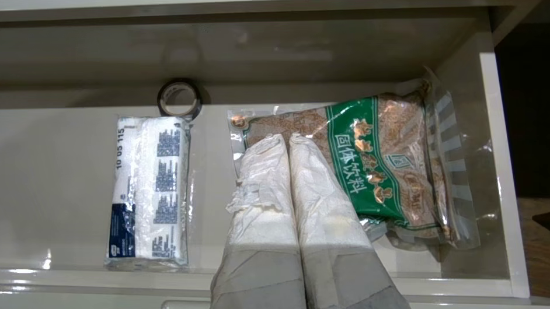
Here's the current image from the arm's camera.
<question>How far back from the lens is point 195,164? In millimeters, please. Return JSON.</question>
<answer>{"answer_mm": 508}</answer>
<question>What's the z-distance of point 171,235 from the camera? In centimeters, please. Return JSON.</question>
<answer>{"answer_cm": 44.6}</answer>
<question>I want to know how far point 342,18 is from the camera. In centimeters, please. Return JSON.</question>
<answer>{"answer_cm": 37.6}</answer>
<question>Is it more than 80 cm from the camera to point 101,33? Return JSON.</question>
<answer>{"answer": false}</answer>
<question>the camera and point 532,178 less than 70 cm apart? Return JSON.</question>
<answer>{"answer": false}</answer>
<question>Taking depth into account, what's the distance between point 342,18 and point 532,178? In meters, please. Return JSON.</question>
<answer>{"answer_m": 0.783}</answer>
